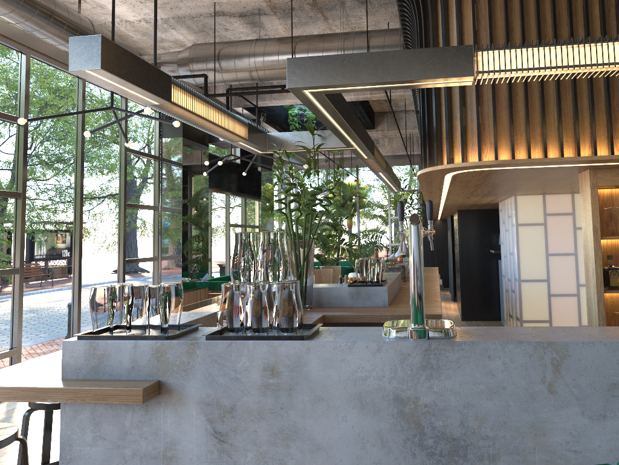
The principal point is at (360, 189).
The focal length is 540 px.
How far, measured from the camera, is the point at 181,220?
28.5ft

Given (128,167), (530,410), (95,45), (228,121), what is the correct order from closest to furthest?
(530,410), (95,45), (228,121), (128,167)

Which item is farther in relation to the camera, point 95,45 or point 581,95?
point 581,95

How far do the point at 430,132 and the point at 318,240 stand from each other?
31.0 feet

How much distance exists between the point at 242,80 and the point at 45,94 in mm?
2287

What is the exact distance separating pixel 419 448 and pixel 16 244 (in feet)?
18.1

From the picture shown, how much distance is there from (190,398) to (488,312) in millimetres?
8345

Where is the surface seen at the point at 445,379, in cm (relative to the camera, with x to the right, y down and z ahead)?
(31, 69, 195)

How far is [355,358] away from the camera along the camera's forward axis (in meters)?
2.00

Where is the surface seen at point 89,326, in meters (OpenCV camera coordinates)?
(-3.52, 1.78, 6.98)

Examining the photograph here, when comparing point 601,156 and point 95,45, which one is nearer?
point 95,45

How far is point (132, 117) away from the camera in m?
8.14

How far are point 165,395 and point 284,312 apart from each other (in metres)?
0.56

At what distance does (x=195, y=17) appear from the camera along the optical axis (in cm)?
691

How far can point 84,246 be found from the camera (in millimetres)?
6929

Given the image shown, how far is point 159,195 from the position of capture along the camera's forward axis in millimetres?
8765

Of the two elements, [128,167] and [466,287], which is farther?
[466,287]

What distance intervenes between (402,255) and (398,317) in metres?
3.83

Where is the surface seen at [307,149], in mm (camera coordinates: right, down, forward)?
(-417, -314, 4191)

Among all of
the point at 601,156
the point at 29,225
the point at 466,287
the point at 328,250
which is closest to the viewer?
the point at 601,156

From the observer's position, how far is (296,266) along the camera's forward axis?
3.97 meters

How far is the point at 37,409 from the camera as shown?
3020 mm

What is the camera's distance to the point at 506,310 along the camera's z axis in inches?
295
